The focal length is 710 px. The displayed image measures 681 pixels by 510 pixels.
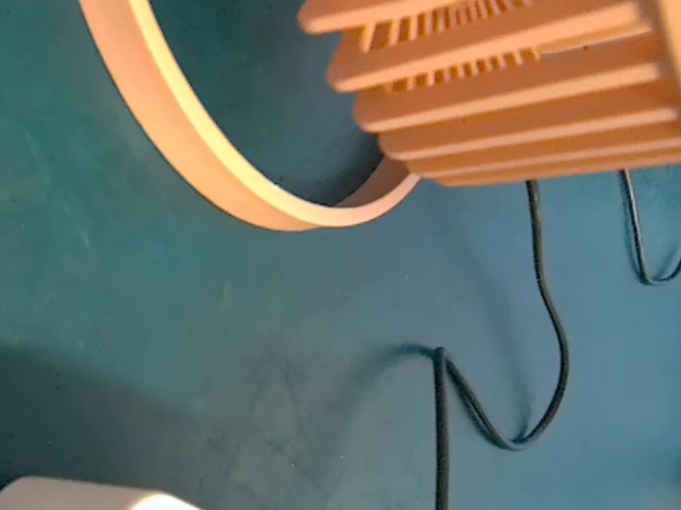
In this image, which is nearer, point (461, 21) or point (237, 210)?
point (461, 21)

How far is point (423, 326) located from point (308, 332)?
0.056 meters

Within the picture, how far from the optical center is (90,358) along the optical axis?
12.0 centimetres

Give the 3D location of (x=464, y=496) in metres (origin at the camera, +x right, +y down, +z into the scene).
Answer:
(0.033, 0.069, 0.247)

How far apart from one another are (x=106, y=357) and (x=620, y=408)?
11.83 inches

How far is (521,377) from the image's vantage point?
0.930 ft

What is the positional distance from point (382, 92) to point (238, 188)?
0.031 m

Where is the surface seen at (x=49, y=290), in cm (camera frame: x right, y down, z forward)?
(-4.7, 0.6, 11.2)

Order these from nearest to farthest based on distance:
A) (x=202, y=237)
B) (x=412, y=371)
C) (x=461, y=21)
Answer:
(x=461, y=21), (x=202, y=237), (x=412, y=371)

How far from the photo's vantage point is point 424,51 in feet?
0.363

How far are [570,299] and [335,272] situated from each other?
159 millimetres

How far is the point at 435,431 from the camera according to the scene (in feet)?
0.750

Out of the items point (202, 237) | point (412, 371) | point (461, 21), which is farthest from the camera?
point (412, 371)

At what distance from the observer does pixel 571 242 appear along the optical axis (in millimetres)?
325

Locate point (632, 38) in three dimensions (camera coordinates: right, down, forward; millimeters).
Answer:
(33, -25, 106)

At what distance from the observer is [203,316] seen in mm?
145

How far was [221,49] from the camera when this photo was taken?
0.148 m

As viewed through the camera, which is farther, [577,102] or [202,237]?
[202,237]

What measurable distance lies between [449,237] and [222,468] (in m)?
0.112

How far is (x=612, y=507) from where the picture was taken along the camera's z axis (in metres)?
0.372

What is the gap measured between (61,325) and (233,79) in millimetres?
64

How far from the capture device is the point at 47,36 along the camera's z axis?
0.363 ft
